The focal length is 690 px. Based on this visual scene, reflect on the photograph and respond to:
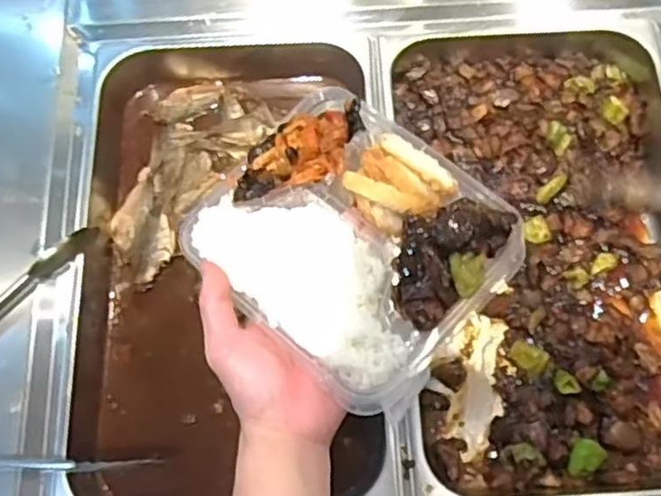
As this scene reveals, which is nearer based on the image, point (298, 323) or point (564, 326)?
point (298, 323)

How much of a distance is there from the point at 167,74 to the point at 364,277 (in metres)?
0.452

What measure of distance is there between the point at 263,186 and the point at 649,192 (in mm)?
262

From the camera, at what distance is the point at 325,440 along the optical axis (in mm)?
460

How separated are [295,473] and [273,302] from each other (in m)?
0.118

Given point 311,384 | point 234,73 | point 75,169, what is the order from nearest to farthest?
point 311,384 → point 75,169 → point 234,73

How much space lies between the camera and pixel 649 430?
0.664 meters

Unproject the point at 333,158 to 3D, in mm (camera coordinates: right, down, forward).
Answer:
(2, -66, 509)

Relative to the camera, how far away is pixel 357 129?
51.6 cm

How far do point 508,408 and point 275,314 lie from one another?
31.6cm

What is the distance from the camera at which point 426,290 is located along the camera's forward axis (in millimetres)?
457

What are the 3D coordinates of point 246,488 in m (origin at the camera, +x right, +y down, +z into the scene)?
(-0.052, 0.150, 0.435)

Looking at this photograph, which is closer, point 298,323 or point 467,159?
point 298,323

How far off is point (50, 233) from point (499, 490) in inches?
20.05

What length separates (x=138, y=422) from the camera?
27.51 inches

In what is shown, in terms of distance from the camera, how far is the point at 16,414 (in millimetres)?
650

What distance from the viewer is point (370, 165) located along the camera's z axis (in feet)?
1.661

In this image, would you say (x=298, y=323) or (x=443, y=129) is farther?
(x=443, y=129)

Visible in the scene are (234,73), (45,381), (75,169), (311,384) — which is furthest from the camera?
(234,73)

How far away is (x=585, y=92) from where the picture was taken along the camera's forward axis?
76.6cm

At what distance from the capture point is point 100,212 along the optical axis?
29.52 inches

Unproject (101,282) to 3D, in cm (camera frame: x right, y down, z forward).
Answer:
(-23.8, 3.6, 73.0)

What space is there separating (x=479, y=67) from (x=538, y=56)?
0.068 m
